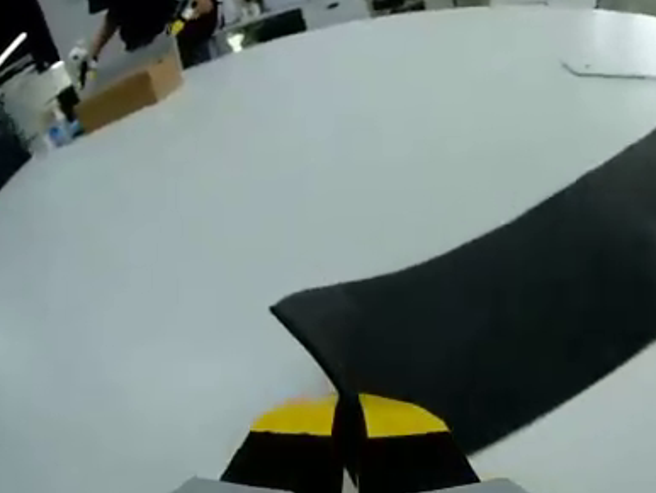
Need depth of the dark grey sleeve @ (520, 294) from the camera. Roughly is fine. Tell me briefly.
Roughly 17 cm from the viewpoint.
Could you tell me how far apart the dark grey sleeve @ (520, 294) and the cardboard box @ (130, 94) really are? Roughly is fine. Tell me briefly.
Best guess: 89 cm.
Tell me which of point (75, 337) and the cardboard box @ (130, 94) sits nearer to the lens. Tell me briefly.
Point (75, 337), by the look of it.
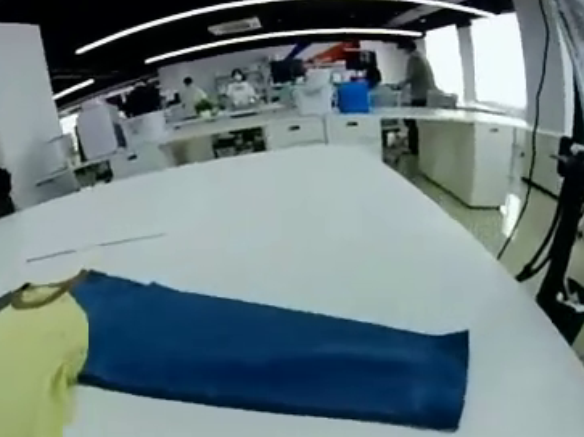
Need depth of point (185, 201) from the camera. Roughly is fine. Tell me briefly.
Roughly 67 cm from the viewpoint.
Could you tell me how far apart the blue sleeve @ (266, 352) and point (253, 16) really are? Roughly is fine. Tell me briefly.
Best guess: 641 cm.
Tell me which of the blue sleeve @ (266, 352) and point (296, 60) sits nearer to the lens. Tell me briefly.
The blue sleeve @ (266, 352), by the look of it.
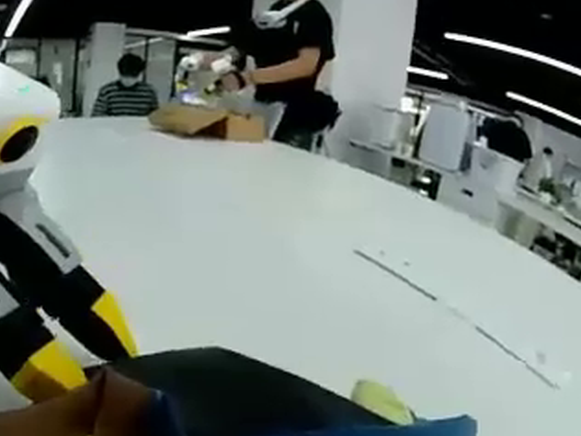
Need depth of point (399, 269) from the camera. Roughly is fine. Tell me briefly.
Roughly 46 cm from the viewpoint.
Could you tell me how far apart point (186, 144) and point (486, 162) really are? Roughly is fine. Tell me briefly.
Best guess: 189 cm.
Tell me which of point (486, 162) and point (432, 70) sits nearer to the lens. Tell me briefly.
Point (486, 162), by the look of it.
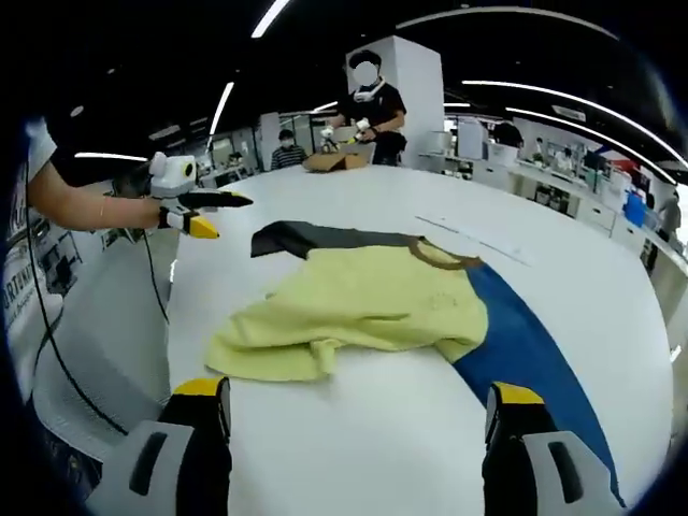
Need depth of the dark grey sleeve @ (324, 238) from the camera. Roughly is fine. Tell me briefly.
Roughly 46 cm from the viewpoint.
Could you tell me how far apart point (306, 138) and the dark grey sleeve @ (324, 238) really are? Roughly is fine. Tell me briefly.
Best guess: 602 cm.
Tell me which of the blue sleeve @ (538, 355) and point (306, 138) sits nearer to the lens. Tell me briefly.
The blue sleeve @ (538, 355), by the look of it.
